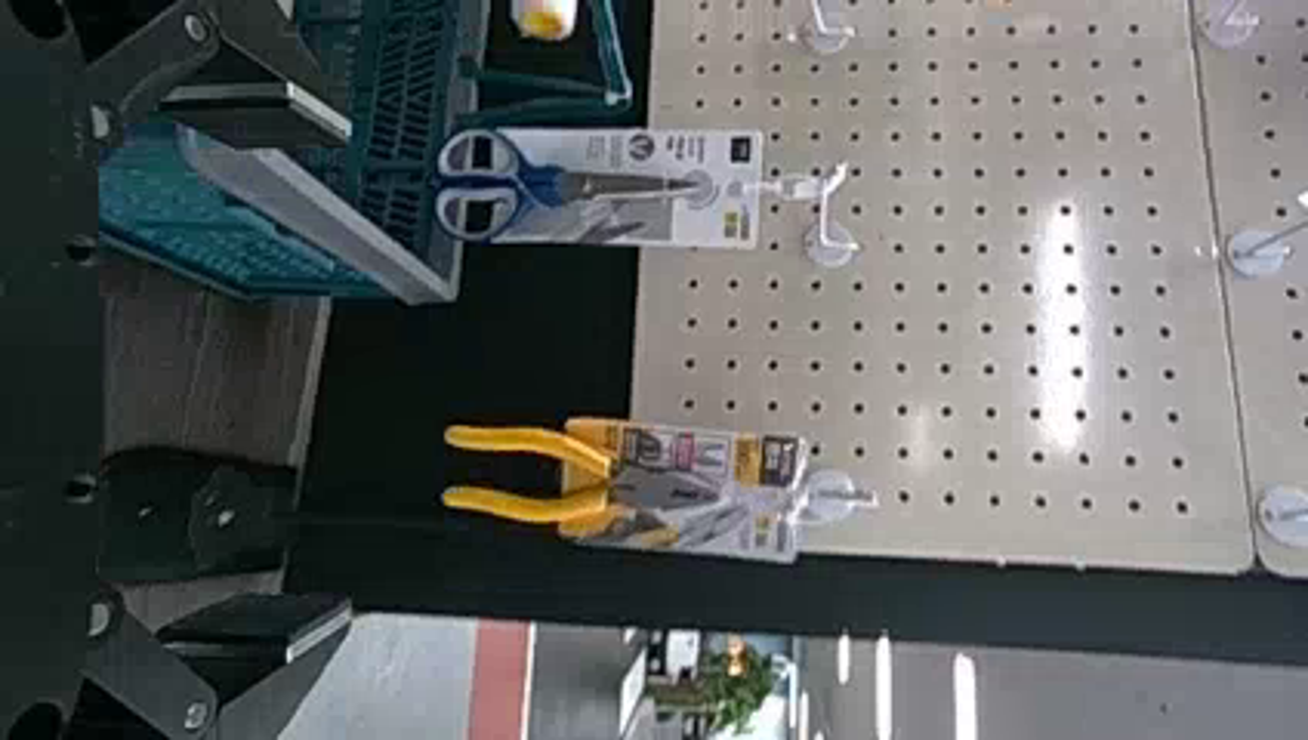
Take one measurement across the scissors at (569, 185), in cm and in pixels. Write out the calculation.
True size ≈ 16.6 cm
Opposite edges: (436, 185), (698, 185)
Apparent size = 698 - 436 = 262 px
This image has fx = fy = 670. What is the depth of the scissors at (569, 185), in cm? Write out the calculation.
Depth = focal length * true size / apparent size = 670 * 16.6 / 262 = 42.5 cm
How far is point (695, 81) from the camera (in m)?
0.513
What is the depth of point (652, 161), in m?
0.415
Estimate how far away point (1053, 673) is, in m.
2.400
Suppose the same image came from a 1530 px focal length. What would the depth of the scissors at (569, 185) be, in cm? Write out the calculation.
Depth = focal length * true size / apparent size = 1530 * 16.6 / 262 = 96.9 cm
